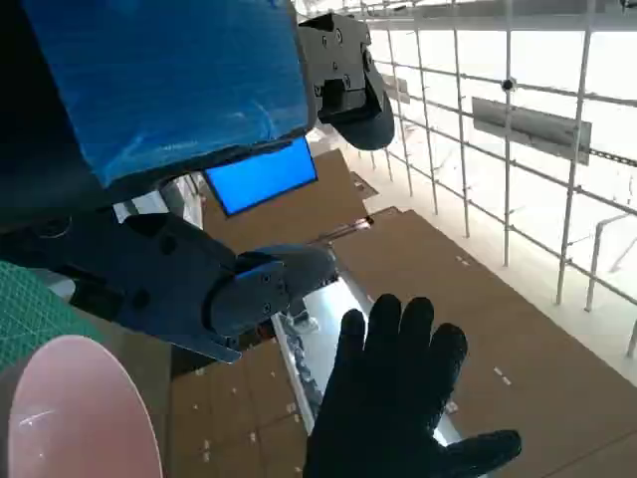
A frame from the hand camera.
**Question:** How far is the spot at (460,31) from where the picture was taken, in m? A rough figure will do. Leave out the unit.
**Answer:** 3.33

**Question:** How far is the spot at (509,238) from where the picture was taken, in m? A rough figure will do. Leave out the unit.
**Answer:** 3.63

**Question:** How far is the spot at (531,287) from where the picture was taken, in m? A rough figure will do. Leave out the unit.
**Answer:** 3.18

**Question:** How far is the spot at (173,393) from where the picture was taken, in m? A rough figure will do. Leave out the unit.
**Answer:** 2.59

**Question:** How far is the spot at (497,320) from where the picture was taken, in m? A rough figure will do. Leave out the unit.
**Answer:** 2.65

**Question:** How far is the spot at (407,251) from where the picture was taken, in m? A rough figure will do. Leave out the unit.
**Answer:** 3.49

